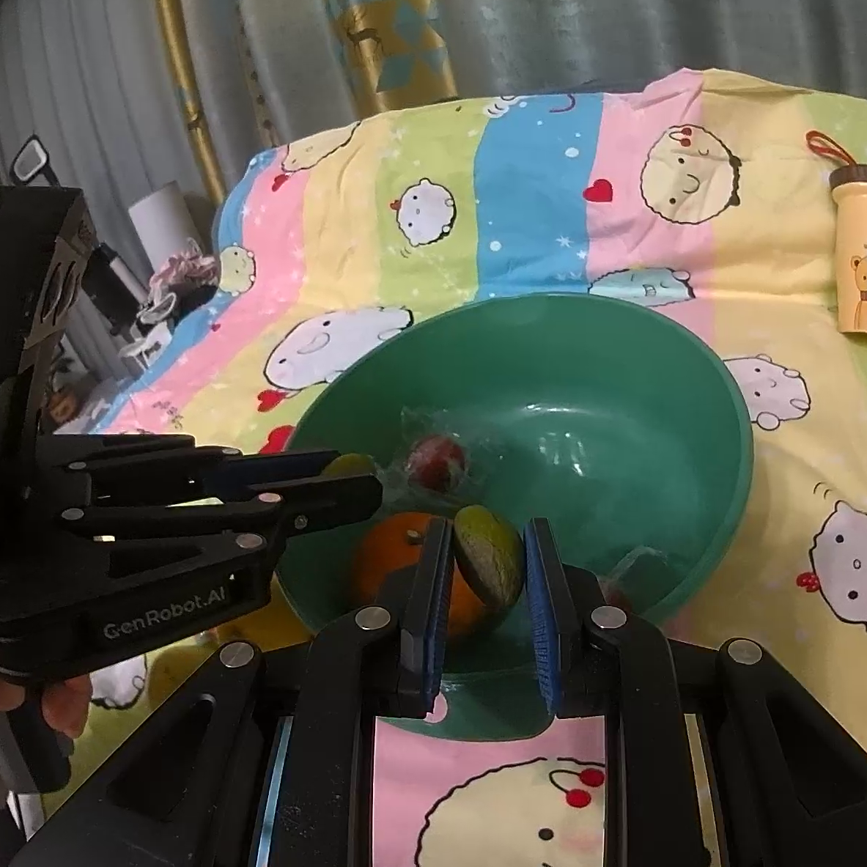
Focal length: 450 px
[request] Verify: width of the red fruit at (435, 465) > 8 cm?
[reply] Nope.
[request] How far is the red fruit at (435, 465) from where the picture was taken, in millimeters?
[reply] The red fruit at (435, 465) sits about 247 mm away.
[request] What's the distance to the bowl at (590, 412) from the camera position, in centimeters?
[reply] 26.2 cm, roughly.
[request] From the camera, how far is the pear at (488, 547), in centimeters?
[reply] About 11.3 cm from the camera.
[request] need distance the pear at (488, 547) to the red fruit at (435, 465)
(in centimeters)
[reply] Straight line: 13.7 cm.
